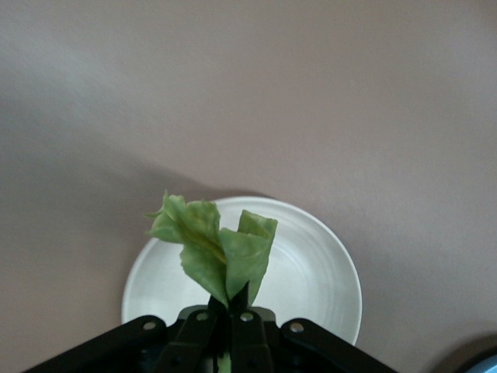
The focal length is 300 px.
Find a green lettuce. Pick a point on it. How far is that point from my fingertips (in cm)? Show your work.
Where the fingertips would meet: at (232, 303), depth ≈ 16.4 cm
Green lettuce: at (223, 259), depth ≈ 13.4 cm
Ahead = object depth - fingertip depth = 13.4 - 16.4 = -3.0 cm
Right of the fingertips ≈ -0.2 cm
Down from the fingertips ≈ -3.1 cm
Distance = √(ahead² + right² + down²) = √((-3.0)² + (-0.2)² + (-3.1)²) = 4.3 cm
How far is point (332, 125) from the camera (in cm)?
26.6
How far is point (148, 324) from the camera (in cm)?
11.0
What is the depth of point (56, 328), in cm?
25.8
